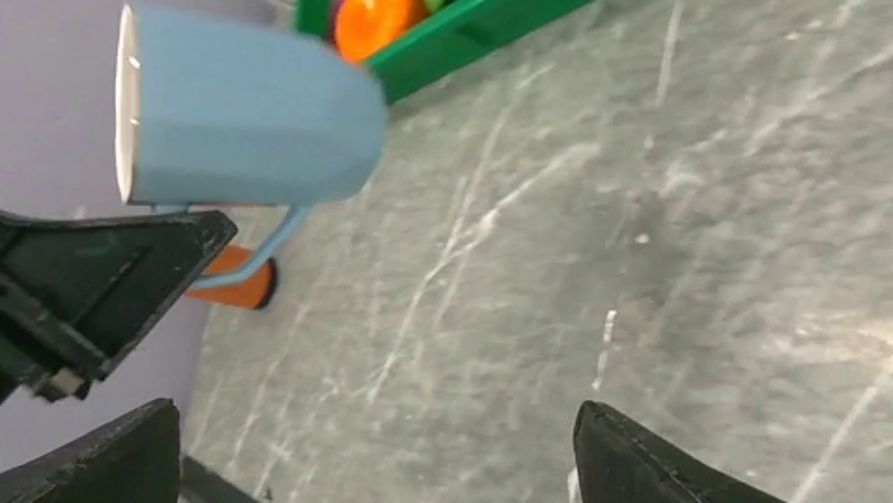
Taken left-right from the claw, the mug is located 6.2 centimeters left.
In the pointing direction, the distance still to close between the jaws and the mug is 17.0 centimeters.
